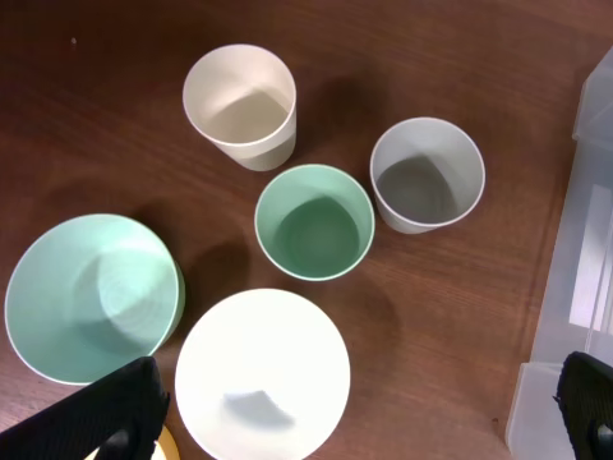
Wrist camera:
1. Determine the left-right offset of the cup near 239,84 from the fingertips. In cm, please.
left: 10.0
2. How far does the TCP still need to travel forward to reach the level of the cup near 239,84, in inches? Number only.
10.7
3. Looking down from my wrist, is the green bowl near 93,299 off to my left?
Yes.
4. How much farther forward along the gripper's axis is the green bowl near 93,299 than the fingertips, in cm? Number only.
20.4
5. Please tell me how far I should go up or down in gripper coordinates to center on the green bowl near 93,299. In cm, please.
down: 12.5
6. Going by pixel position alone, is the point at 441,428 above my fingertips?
No.
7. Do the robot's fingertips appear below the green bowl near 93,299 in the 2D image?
Yes.
